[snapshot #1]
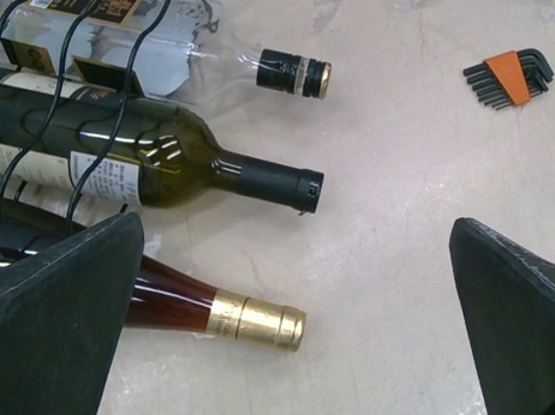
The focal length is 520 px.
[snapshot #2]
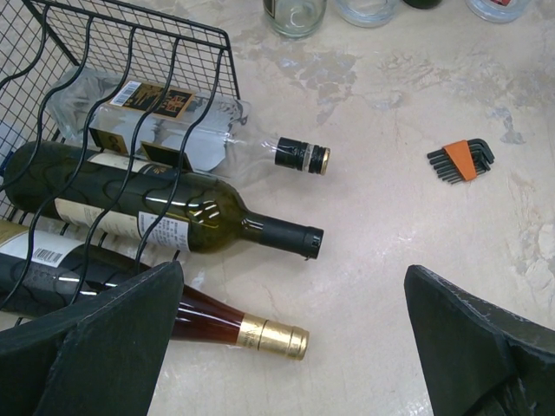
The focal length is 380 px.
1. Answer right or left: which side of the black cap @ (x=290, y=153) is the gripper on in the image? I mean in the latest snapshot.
Right
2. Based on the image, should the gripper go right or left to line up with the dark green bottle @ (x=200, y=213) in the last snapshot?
Left
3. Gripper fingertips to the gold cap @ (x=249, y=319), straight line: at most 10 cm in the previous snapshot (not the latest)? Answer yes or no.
No
